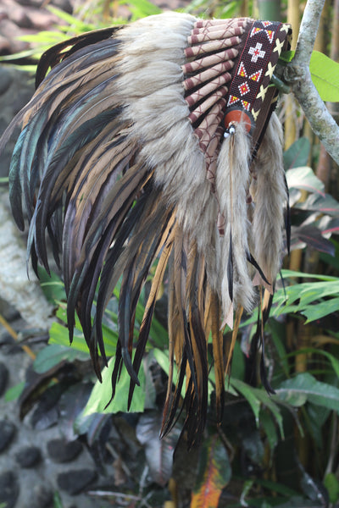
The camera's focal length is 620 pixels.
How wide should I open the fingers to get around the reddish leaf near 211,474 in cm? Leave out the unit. 6.1
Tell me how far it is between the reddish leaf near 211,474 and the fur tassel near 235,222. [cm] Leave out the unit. 62.7
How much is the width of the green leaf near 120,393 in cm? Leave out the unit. 11.3
